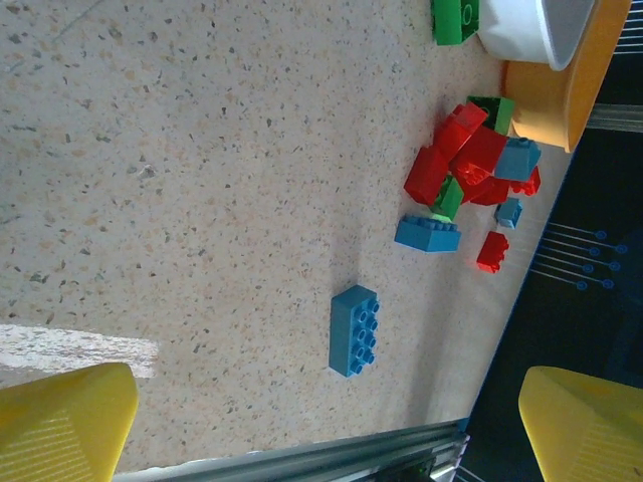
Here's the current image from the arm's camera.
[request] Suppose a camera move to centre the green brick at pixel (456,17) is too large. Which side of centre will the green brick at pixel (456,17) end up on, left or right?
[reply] Left
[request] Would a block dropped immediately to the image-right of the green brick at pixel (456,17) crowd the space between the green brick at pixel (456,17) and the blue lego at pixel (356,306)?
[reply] No
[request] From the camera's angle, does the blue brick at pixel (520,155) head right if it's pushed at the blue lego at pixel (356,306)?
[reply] No
